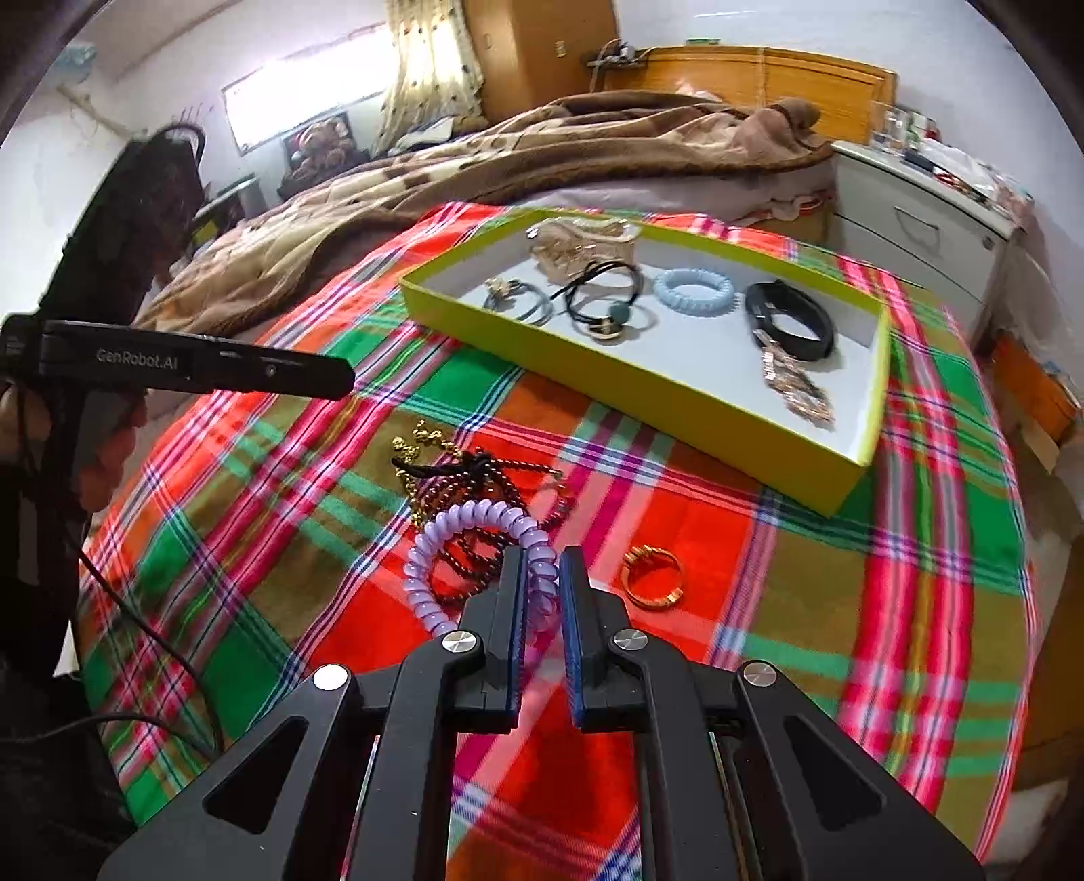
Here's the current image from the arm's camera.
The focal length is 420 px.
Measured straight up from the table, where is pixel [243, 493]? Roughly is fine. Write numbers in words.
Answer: Zero centimetres
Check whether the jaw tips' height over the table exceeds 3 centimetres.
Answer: No
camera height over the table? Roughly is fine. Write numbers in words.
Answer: Fourteen centimetres
